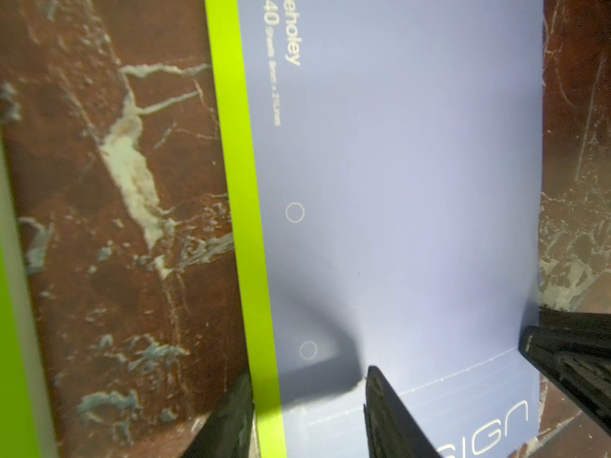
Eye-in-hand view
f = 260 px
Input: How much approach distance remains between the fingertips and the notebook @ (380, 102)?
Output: 4.4 cm.
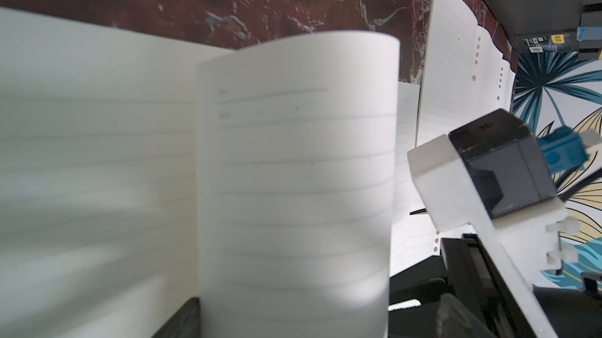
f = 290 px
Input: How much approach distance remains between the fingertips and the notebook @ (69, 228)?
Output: 0.5 cm.
